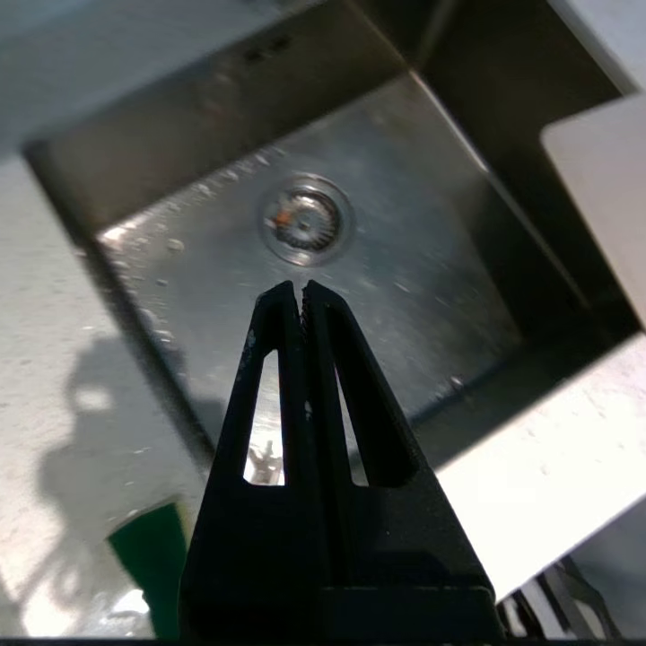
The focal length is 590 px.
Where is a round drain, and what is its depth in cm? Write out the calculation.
Position in the image: (306, 218)
Edge pixels: (275, 252), (338, 189)
Apparent size = √((338 - 275)² + (252 - 189)²) = 89 px
Real size ≈ 11.7 cm
Distance from the camera = focal length × real size / apparent size = 590 × 11.7 / 89 = 77.6 cm
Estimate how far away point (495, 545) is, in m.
0.427
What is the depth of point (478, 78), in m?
0.682
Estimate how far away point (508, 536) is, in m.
0.429
